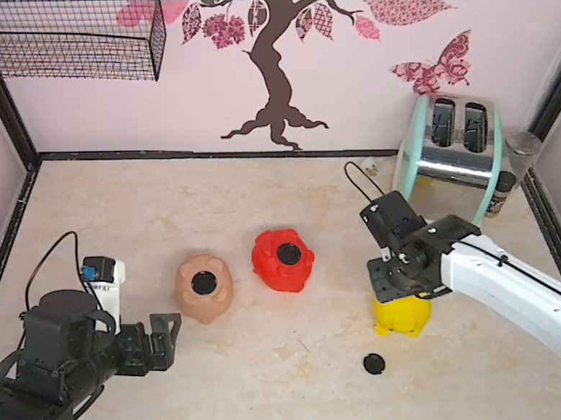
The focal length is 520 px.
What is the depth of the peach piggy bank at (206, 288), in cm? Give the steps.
Opposite edges: (206, 252), (206, 323)
True size: about 12.9 cm
Apparent size = 323 - 252 = 71 px
Distance from the camera = focal length * true size / apparent size = 520 * 12.9 / 71 = 94.5 cm
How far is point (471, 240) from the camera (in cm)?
61.0
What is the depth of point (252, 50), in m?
1.08
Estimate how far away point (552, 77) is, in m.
1.14
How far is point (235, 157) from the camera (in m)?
1.24
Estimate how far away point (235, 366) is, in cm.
91.3
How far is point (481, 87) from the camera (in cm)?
116.8
